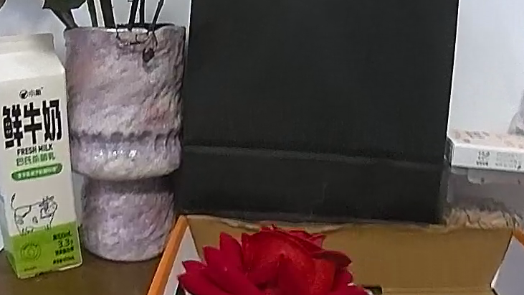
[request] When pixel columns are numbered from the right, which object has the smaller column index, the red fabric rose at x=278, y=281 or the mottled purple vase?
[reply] the red fabric rose
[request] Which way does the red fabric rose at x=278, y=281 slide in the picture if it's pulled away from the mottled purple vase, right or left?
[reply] right
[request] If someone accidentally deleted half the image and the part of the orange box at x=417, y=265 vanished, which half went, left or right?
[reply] right
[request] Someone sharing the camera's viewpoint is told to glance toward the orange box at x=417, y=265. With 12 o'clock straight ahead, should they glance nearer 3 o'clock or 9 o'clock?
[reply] 3 o'clock
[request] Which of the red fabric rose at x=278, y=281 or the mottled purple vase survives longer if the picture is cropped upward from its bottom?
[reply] the mottled purple vase
